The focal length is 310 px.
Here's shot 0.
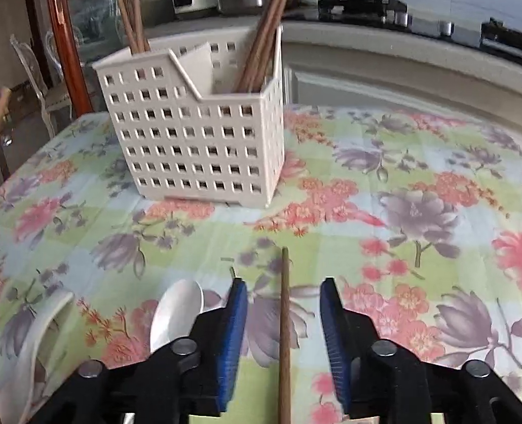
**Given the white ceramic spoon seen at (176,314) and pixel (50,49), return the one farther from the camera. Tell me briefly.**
Pixel (50,49) lies farther out.

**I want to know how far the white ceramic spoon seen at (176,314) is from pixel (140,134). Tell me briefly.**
Roughly 16.0 cm in a straight line.

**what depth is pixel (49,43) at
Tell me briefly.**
The depth is 234.4 cm.

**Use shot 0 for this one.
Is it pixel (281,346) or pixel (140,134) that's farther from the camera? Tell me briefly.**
Pixel (140,134) sits farther back.

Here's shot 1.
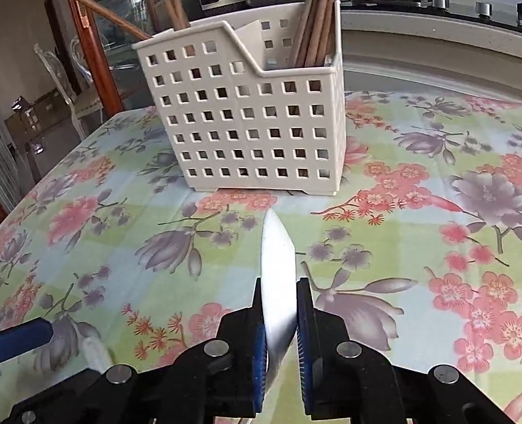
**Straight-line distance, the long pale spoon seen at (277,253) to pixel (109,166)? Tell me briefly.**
My estimate is 36.2 cm.

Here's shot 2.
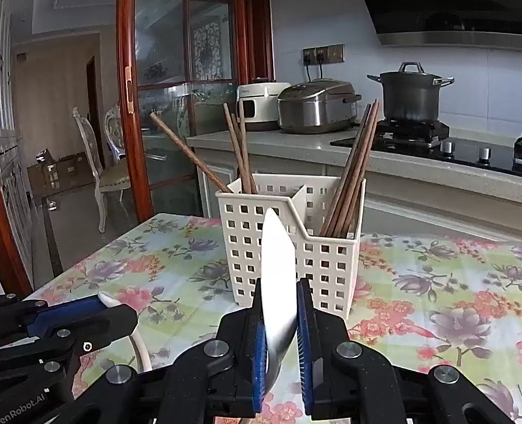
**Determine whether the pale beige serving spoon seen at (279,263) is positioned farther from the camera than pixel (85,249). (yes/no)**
no

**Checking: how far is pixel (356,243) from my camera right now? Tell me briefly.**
The depth is 28.9 cm.

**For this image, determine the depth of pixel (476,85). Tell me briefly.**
It's roughly 89.9 cm from the lens.

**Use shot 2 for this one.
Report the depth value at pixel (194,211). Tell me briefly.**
Roughly 174.4 cm from the viewpoint.

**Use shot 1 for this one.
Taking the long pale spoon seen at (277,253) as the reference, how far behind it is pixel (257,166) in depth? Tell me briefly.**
Something like 14.5 cm.

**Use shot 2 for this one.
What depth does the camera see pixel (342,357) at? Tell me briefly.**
7.3 cm, roughly.

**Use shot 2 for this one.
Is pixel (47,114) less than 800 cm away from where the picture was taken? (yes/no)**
yes

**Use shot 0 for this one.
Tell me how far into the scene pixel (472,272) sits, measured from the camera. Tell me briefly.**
Pixel (472,272) sits about 20.3 cm away.

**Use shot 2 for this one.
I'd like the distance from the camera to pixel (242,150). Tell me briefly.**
38.5 cm from the camera.

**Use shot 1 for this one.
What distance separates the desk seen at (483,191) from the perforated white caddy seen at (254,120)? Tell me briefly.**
They're about 20.0 cm apart.

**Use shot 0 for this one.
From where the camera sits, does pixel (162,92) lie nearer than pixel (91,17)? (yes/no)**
yes

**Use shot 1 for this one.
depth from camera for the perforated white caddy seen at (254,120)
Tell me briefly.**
The camera is 22.1 cm from the perforated white caddy seen at (254,120).

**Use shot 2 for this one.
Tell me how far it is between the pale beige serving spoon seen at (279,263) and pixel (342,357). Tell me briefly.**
That's roughly 4.0 cm.

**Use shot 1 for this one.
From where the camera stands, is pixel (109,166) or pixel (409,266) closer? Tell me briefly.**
It's pixel (409,266).

